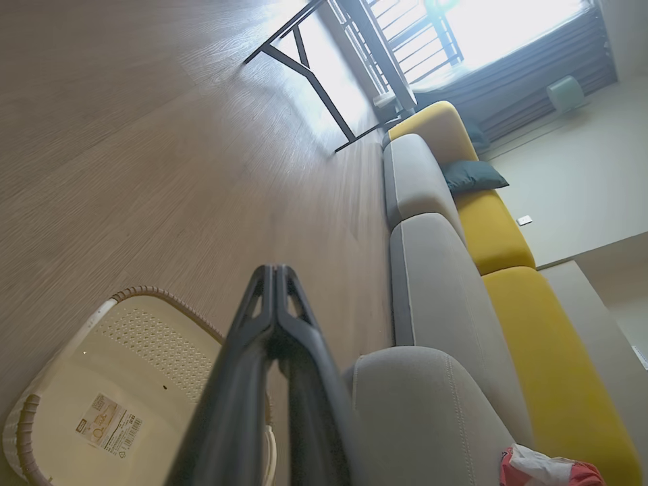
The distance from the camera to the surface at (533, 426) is 130 centimeters.
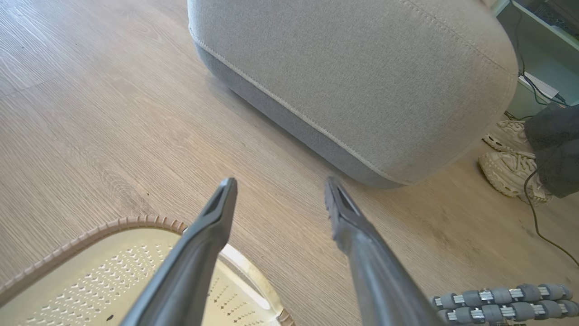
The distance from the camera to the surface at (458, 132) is 31 centimeters.
